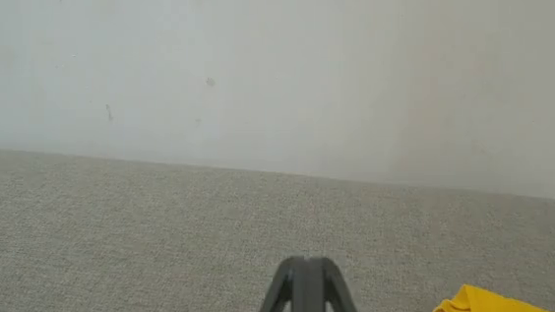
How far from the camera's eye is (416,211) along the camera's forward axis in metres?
0.40

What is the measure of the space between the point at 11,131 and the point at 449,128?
21.40 inches

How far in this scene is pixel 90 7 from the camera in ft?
1.80

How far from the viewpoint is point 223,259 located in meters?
0.32

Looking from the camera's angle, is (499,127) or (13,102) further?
(13,102)

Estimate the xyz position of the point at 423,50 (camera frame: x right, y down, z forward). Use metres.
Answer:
(0.154, -0.110, 0.513)

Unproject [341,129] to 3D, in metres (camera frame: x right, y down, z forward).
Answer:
(0.075, -0.031, 0.568)

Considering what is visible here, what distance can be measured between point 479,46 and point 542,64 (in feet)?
0.23

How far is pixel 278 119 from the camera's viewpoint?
57.5 centimetres

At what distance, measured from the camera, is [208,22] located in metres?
0.54

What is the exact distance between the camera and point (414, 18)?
499 millimetres

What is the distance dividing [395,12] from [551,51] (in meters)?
0.17

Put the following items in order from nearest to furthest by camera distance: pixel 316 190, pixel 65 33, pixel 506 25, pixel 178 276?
pixel 178 276
pixel 316 190
pixel 506 25
pixel 65 33

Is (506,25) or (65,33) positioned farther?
(65,33)

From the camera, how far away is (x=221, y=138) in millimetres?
598

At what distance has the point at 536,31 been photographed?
1.589 feet

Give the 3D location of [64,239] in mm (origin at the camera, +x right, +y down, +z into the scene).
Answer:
(-146, 58, 338)

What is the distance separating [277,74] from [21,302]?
1.161ft

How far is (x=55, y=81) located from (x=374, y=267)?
0.46 m

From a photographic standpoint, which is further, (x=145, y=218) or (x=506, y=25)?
(x=506, y=25)

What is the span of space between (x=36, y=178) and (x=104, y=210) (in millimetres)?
93

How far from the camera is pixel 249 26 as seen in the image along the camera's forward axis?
53.1 cm

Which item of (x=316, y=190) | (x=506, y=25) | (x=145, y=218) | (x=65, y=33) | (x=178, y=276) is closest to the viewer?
(x=178, y=276)
